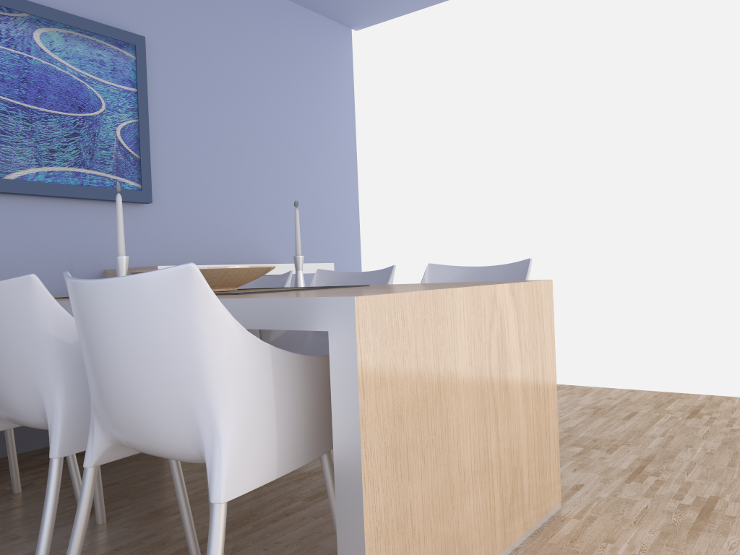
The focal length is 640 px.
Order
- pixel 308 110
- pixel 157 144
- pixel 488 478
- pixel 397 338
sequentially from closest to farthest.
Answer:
pixel 397 338, pixel 488 478, pixel 157 144, pixel 308 110

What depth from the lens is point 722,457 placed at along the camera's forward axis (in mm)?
2464

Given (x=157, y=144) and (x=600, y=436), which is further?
(x=157, y=144)

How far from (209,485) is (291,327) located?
0.34 m

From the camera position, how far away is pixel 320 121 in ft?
15.5

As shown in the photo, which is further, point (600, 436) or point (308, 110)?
point (308, 110)

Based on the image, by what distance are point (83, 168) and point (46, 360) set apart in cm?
195

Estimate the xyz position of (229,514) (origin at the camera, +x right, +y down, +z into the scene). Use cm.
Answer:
(-46, 77, 208)

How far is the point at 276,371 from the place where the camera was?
1256 millimetres

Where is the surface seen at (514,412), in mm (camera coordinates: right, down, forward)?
(394, 371, 1753)

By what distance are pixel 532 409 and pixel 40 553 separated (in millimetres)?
1297

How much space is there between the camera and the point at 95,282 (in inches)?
46.8

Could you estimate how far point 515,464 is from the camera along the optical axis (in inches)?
68.9

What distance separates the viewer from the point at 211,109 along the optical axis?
3.91 metres

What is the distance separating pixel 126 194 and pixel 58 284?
1.90ft

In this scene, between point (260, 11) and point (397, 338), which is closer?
point (397, 338)

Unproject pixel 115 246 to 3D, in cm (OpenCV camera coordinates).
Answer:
(-134, -16, 337)

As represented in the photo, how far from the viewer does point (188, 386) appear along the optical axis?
1.15m

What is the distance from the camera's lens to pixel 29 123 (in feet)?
9.74

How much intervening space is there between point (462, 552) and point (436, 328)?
54 cm

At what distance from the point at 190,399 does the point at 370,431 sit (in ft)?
1.12

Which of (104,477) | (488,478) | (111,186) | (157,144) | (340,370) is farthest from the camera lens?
(157,144)

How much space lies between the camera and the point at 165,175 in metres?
3.63
